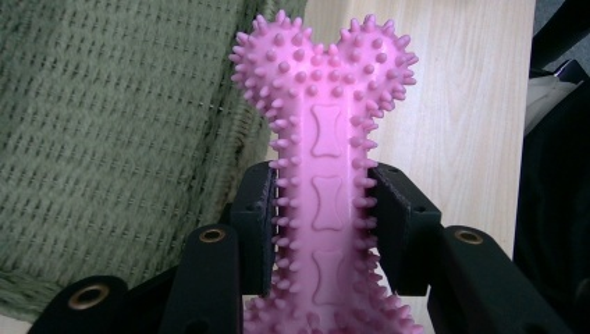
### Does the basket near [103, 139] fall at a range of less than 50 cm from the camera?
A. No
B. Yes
B

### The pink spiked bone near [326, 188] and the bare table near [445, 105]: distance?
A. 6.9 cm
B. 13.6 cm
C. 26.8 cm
C

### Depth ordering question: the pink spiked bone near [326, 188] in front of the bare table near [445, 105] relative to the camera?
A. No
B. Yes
B

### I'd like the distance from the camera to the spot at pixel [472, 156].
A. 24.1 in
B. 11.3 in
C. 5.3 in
B

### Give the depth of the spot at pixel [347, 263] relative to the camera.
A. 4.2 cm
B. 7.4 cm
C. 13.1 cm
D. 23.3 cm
B

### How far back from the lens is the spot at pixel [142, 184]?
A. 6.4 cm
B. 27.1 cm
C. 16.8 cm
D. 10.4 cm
B

